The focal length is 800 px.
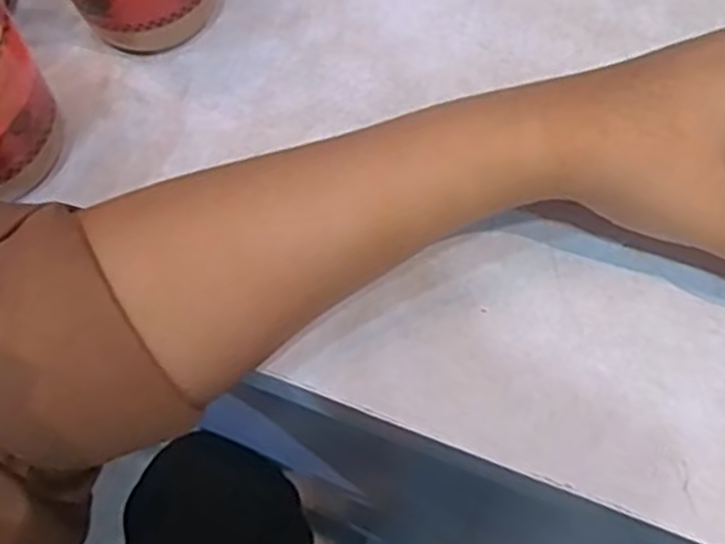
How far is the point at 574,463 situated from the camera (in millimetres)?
277

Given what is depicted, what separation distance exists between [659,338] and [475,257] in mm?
71

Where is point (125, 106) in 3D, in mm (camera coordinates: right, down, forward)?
(-104, -73, 344)

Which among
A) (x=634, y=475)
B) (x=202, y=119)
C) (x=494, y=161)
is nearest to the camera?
(x=494, y=161)

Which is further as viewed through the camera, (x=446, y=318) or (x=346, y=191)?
(x=446, y=318)

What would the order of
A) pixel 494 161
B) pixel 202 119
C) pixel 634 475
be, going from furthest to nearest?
pixel 202 119 → pixel 634 475 → pixel 494 161

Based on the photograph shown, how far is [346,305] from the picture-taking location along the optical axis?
303 mm

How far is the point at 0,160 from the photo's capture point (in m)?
0.30

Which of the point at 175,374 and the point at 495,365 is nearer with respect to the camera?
the point at 175,374

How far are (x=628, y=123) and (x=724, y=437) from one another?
0.11 m

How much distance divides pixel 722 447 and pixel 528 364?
0.07 m

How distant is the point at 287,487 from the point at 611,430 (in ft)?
1.69

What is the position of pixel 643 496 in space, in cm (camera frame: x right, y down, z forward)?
(9.1, 7.1, 27.1)

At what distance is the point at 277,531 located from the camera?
2.409 feet

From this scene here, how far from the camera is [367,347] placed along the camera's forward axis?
298 mm

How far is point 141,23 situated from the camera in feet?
1.07

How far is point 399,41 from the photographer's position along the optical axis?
0.35 m

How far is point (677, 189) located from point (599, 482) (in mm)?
100

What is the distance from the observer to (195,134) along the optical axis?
33.6cm

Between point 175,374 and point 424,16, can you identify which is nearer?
point 175,374

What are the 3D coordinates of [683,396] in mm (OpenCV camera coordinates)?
(111, 42, 282)

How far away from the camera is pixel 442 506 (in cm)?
111.8

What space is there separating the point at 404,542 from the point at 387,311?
2.910 ft
